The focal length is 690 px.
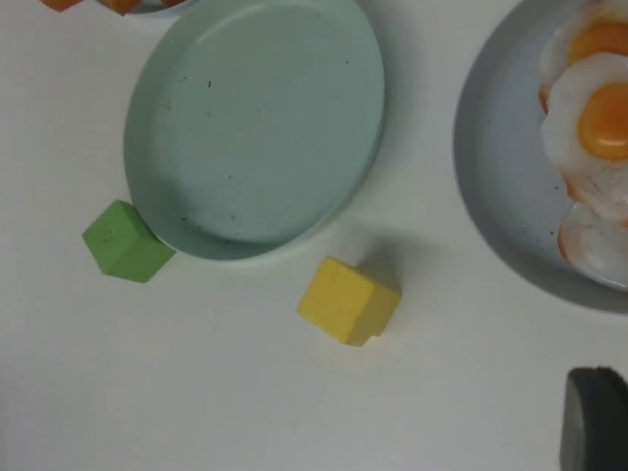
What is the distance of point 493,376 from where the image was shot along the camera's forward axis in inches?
13.45

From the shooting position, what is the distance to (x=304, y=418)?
0.39m

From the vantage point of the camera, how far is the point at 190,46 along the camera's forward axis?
484 mm

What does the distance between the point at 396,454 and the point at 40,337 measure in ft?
0.90

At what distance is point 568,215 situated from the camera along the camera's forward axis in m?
0.33

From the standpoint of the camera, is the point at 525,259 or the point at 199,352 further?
the point at 199,352

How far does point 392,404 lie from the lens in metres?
0.36

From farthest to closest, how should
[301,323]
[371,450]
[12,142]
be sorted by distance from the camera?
[12,142] > [301,323] > [371,450]

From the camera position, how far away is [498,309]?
13.68 inches

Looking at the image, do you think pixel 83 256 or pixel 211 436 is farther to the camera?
pixel 83 256

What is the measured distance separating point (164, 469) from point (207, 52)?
0.27 meters

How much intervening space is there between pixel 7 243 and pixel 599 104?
16.69 inches

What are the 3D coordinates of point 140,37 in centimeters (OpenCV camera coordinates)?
(-12.2, -14.1, 51.8)

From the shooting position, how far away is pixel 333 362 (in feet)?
1.27

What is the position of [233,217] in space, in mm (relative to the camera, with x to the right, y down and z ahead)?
(-49, -11, 440)

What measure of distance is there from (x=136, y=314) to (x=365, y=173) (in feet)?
0.59

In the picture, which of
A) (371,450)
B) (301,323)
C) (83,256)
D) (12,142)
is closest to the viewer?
(371,450)

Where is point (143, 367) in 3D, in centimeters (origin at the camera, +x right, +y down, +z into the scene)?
(-10.6, 8.4, 45.1)

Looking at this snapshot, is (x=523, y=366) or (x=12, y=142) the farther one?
(x=12, y=142)

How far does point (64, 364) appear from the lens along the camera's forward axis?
1.586ft

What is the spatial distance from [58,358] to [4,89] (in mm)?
227

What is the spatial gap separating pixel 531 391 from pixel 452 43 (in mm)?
199

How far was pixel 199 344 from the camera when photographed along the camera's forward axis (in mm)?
434
